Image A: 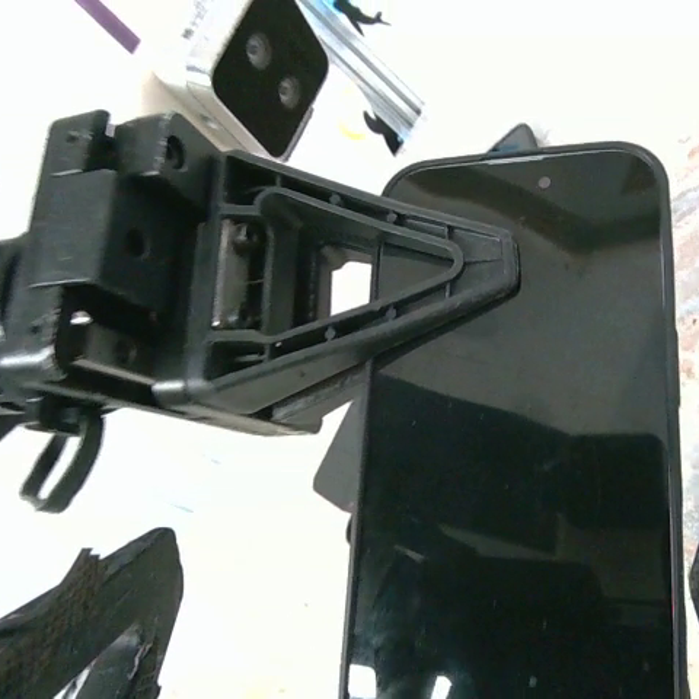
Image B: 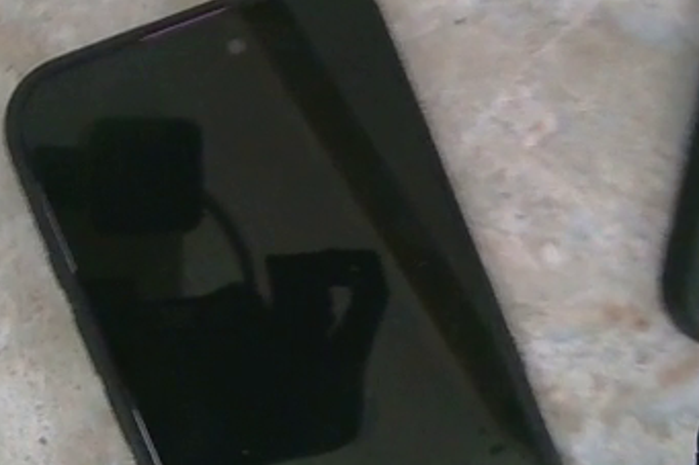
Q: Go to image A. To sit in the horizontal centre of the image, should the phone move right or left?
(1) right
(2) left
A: 2
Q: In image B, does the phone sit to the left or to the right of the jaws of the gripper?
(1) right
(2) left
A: 2
